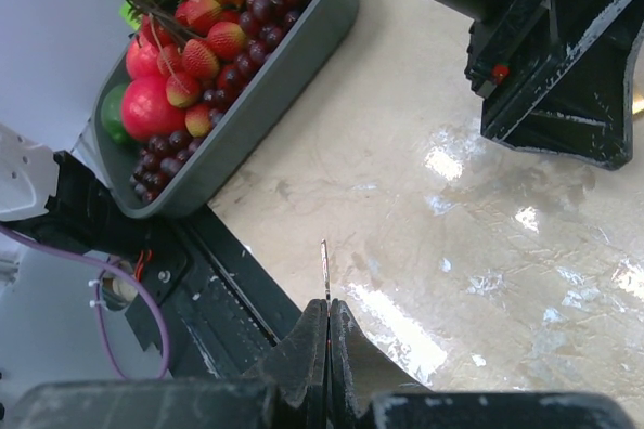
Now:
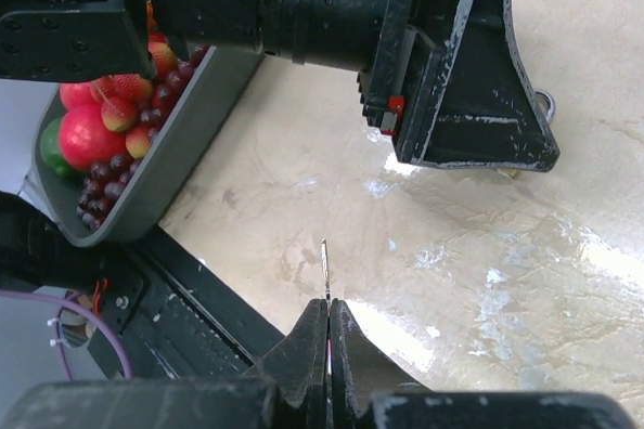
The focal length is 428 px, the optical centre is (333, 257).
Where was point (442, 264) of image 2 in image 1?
[498, 294]
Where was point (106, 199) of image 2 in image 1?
[162, 174]
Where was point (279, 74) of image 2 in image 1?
[349, 69]
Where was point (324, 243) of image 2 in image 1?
[376, 251]
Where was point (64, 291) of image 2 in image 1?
[108, 256]
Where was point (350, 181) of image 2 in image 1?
[411, 192]
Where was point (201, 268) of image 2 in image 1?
[244, 254]
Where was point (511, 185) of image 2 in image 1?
[582, 225]
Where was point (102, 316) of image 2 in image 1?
[143, 286]
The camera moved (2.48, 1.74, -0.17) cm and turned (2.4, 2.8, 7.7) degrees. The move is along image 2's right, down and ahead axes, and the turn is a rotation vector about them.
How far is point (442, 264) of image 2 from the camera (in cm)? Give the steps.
In image 1: (498, 294)
Lens distortion: small
Corrected for the turn = (498, 294) rotated by (-2.4, -2.8, -7.7) degrees = (480, 290)
Disparity in x = 480 - 442 = 38 px
Pixels from centre = 480 - 333 = 147 px
Depth = (focal length * move right - pixels from centre * move ahead) / disparity = (428 * 2.48 - 147 * (-0.17)) / 38 = (1061.44 - (-24.99)) / 38 = 1086.43 / 38 = 28.6 cm
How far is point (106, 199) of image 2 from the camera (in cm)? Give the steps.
In image 1: (162, 174)
Lens distortion: small
Corrected for the turn = (162, 174) rotated by (-2.4, -2.8, -7.7) degrees = (130, 216)
Disparity in x = 130 - 106 = 24 px
Pixels from centre = 130 - 333 = -203 px
Depth = (focal length * move right - pixels from centre * move ahead) / disparity = (428 * 2.48 - (-203) * (-0.17)) / 24 = (1061.44 - 34.51) / 24 = 1026.93 / 24 = 42.8 cm
